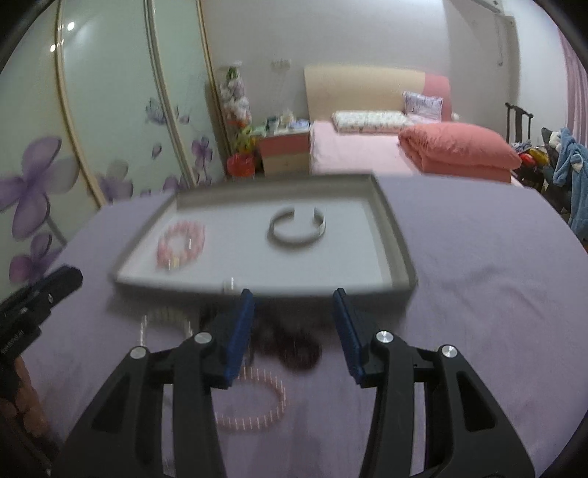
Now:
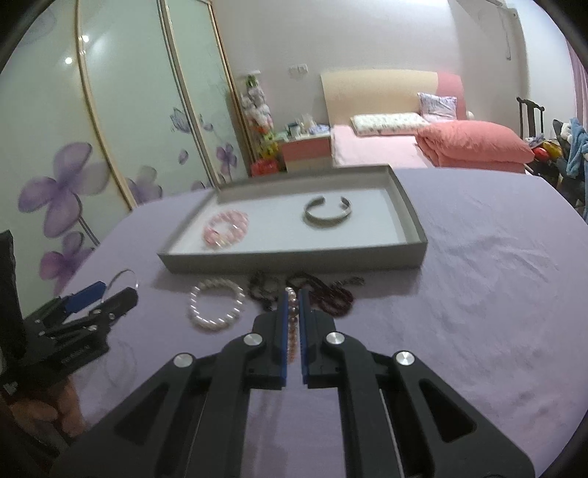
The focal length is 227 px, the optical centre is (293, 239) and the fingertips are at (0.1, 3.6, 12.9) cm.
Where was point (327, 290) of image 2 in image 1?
[290, 339]
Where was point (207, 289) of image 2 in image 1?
[157, 320]
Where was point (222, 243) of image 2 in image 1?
[175, 263]
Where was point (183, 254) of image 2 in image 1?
[133, 277]
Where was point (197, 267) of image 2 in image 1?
[147, 293]
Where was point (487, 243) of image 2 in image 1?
[483, 275]
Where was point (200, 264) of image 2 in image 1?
[150, 291]
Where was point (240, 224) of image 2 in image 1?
[197, 239]
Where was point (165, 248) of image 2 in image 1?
[116, 265]
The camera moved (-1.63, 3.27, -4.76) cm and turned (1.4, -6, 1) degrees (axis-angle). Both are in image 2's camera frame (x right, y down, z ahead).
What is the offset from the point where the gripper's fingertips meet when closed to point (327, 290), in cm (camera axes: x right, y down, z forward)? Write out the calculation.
Same point in image 1: (290, 339)
Lens distortion: too large to triangulate
Depth ≈ 20.9 cm
Right of the camera = (x − centre x) × depth / focal length = (327 − 293) × 20.9 / 227 = 3.1 cm
Down from the camera = (y − centre y) × depth / focal length = (290 − 239) × 20.9 / 227 = 4.7 cm
From the fingertips = (right, down, depth) − fingertips = (3.1, 4.7, 20.9) − (0.1, 3.6, 12.9) = (3.0, 1.1, 8.0) cm
Between the fingers? no
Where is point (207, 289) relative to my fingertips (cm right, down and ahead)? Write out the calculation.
Same point in image 1: (157, 320)
Lens distortion: too large to triangulate
Depth ≈ 24.7 cm
Right of the camera ≈ -10.0 cm
Down from the camera ≈ 5.8 cm
From the fingertips = (right, down, depth) − fingertips = (-10.0, 5.8, 24.7) − (0.1, 3.6, 12.9) = (-10.1, 2.2, 11.8) cm
Between the fingers? no
